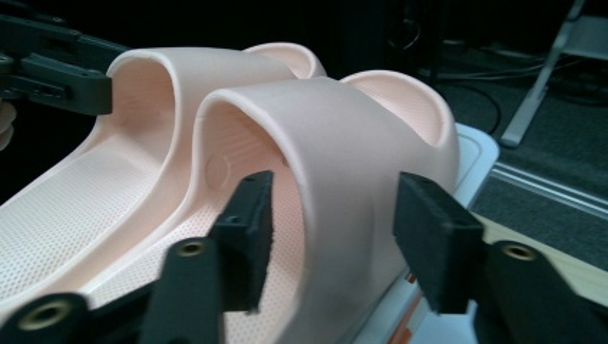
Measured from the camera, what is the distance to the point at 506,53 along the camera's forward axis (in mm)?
1806

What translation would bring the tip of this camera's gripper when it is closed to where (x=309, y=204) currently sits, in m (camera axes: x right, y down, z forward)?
(-0.007, 0.003, -0.016)

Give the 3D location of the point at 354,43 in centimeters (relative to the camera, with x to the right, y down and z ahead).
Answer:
(24.3, -60.8, 147.3)

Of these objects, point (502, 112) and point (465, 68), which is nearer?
point (502, 112)

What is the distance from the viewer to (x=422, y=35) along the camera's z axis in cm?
163.2

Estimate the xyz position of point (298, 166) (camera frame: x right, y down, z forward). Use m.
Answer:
(-0.001, -0.001, 0.094)

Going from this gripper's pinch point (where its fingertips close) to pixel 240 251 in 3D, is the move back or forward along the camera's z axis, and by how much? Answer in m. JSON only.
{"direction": "back", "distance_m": 0.042}

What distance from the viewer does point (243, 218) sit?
0.073m

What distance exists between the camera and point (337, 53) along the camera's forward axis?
1.560 metres

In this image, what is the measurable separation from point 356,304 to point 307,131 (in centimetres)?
7.0

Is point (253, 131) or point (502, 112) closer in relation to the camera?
point (253, 131)

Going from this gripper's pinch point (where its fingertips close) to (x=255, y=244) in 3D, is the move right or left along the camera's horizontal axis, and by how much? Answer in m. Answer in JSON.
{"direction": "left", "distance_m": 0.020}

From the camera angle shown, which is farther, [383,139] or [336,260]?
[383,139]

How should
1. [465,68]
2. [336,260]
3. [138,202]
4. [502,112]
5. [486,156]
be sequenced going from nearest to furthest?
[336,260], [138,202], [486,156], [502,112], [465,68]

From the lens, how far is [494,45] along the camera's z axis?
1.827 m

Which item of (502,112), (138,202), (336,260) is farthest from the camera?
(502,112)

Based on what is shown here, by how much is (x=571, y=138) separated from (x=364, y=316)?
1.630 meters

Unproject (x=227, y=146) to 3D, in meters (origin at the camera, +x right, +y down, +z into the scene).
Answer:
(-0.038, -0.012, 0.155)

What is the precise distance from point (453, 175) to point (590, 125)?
1670 mm

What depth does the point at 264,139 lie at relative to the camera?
0.174 meters

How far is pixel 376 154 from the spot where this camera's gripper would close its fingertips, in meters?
0.026

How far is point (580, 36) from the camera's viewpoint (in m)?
1.243

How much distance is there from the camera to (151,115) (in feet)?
0.711

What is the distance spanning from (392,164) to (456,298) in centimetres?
6.4

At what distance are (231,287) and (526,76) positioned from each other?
2021 millimetres

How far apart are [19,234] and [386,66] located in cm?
161.5

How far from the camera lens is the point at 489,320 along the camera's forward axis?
6.4 cm
